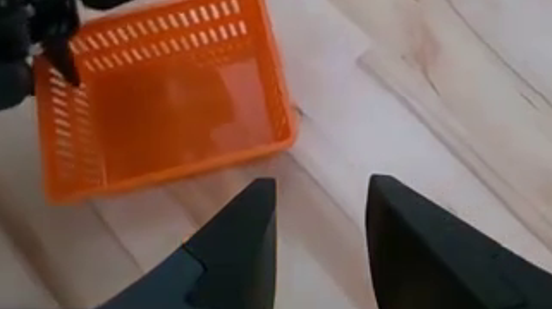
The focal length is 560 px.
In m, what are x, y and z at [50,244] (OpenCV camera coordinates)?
(-0.153, 0.061, 0.386)

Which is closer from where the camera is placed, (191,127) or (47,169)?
(47,169)

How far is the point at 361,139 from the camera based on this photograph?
1.239ft

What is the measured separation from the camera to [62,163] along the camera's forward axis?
1.125ft

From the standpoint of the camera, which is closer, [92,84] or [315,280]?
[315,280]

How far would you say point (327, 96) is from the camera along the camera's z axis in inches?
15.28

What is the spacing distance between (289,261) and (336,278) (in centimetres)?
3.1

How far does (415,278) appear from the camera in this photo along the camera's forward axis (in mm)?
81

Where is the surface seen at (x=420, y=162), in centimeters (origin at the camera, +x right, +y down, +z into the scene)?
(9.5, 0.5, 37.0)

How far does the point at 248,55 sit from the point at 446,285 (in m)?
0.341

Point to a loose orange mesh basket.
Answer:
(171, 95)

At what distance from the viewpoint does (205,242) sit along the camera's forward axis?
3.05 inches

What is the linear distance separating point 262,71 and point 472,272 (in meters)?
0.322

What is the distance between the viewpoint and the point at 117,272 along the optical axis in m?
0.377

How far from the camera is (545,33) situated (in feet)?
1.246

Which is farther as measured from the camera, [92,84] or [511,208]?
[92,84]

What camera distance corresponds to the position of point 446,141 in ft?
1.216

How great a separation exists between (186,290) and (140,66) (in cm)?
35.2
